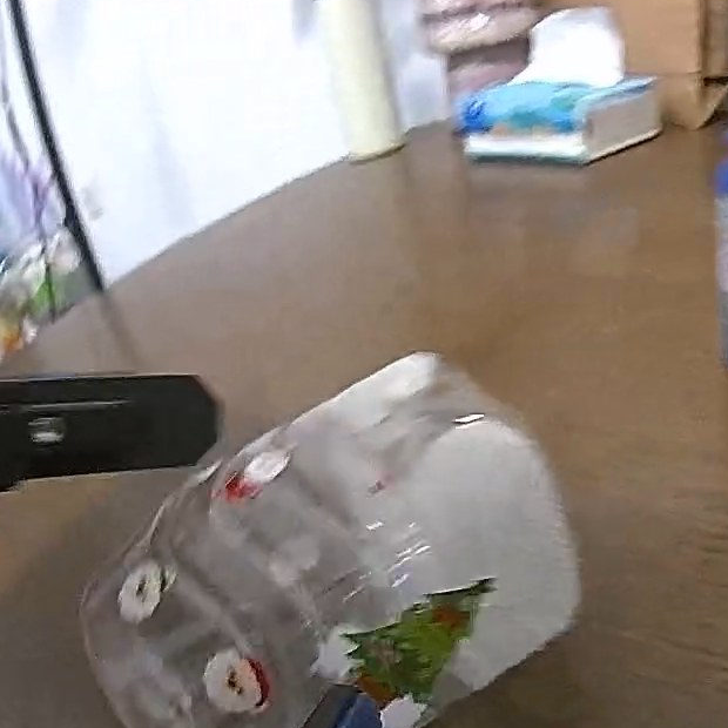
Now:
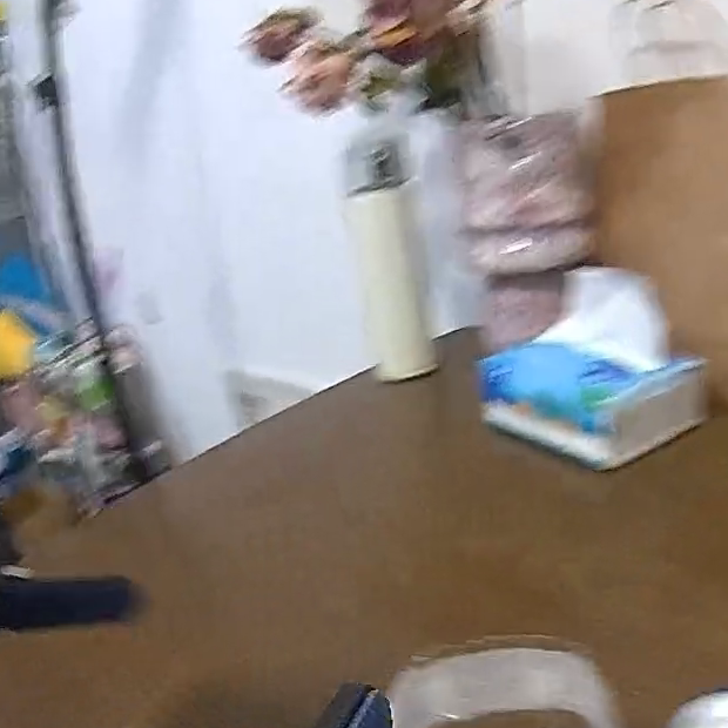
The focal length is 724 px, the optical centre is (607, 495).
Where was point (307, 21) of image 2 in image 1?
out of view
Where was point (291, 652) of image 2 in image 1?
[322, 291]
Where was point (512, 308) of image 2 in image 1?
[473, 82]
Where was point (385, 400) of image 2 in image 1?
[356, 175]
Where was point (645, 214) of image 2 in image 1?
out of view
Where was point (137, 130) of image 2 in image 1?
[70, 29]
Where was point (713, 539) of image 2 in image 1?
[688, 183]
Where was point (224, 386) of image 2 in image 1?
hidden
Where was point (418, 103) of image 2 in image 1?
out of view
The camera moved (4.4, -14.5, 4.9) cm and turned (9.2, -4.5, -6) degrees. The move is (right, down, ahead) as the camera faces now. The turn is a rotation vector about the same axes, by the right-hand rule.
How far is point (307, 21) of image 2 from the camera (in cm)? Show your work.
Match in image 1: out of view, so can't triangulate
Depth: about 58.1 cm
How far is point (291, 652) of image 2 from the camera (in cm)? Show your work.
Match in image 1: (322, 291)
Lens distortion: too large to triangulate
Depth: about 33.8 cm
